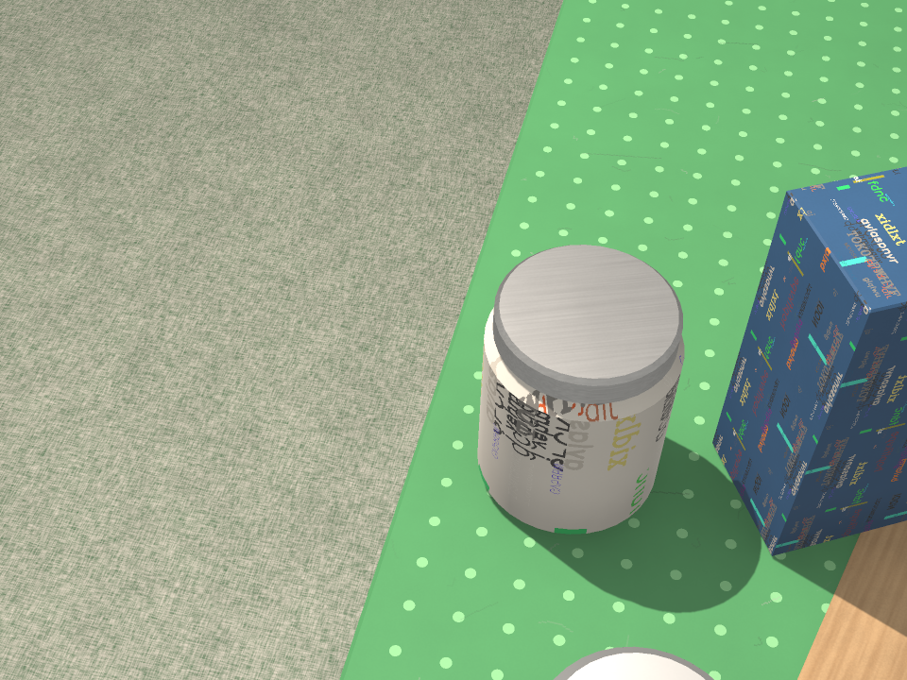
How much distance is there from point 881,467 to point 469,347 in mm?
204

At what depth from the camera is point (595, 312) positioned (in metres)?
0.495

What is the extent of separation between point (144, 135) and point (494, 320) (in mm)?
1657

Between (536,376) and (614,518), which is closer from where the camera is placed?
(536,376)

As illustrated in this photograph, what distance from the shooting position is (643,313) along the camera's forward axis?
495 mm

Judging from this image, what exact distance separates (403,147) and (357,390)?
0.499 meters

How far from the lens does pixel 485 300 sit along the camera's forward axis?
2.107 feet

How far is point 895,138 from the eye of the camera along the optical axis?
730mm

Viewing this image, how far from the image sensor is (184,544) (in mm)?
1547

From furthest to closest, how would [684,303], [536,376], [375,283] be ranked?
[375,283] > [684,303] > [536,376]

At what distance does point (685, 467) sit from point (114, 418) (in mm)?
1224

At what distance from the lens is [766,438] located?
0.527m

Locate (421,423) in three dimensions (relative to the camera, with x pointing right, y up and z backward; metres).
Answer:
(-0.042, -0.111, -1.673)

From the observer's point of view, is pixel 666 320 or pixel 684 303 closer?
pixel 666 320

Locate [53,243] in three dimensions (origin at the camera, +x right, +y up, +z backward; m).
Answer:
(-0.593, 0.144, -1.877)

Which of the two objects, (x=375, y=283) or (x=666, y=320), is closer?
(x=666, y=320)

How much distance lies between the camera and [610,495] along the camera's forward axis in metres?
0.528

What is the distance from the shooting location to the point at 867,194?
0.464 m

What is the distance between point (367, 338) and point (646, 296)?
4.204 ft

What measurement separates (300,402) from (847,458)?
4.087ft

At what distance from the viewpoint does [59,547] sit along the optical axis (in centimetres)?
154.1

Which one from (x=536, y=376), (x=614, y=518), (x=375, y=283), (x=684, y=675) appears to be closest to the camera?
(x=684, y=675)

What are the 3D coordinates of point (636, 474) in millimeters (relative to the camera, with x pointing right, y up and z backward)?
(76, -56, -526)
